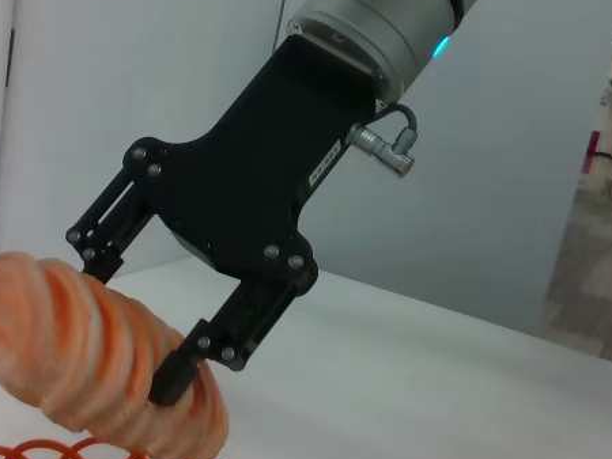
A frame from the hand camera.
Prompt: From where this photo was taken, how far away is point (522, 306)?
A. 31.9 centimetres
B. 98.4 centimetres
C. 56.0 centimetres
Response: B.

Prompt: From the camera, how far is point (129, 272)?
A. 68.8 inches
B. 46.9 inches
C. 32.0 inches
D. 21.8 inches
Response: C.

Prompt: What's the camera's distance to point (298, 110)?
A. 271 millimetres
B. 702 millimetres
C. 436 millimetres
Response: A.

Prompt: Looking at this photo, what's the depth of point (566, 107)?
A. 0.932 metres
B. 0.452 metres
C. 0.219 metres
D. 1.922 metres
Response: A.

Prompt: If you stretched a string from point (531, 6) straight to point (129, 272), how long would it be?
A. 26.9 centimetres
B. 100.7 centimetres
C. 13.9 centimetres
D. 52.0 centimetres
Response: D.

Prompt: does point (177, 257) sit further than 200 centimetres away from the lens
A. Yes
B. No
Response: B.

